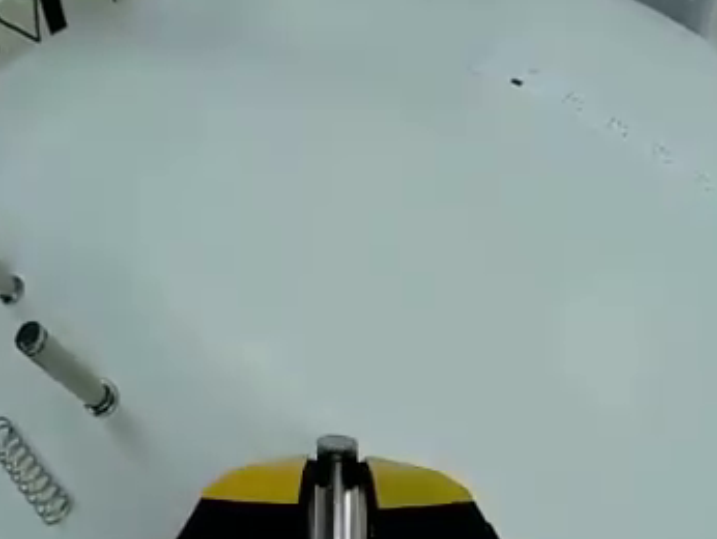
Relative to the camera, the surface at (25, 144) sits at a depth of 280 millimetres.
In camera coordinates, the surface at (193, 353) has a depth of 182 millimetres.
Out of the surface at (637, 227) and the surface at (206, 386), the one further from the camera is the surface at (637, 227).
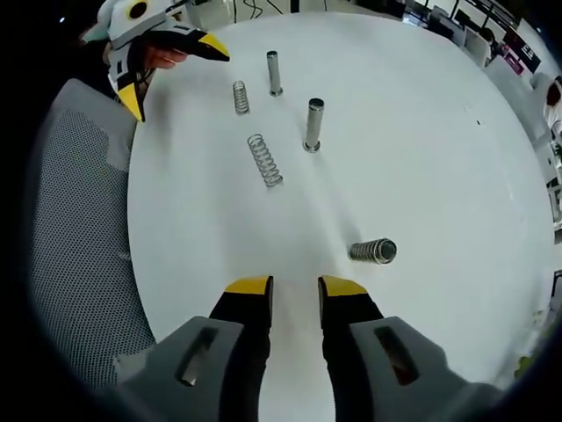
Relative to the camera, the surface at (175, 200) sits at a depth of 165 millimetres.
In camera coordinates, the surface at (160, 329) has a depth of 118 millimetres.
